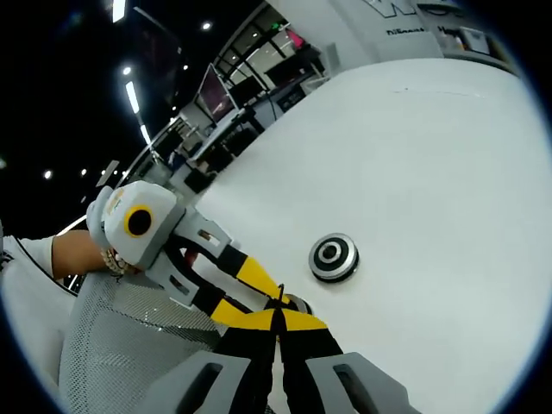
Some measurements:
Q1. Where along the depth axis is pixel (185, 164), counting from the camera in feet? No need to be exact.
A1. 11 feet

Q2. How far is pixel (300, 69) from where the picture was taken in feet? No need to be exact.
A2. 6 feet

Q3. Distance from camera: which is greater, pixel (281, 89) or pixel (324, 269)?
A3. Pixel (281, 89)

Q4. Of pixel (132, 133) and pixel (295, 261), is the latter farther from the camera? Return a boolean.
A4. False

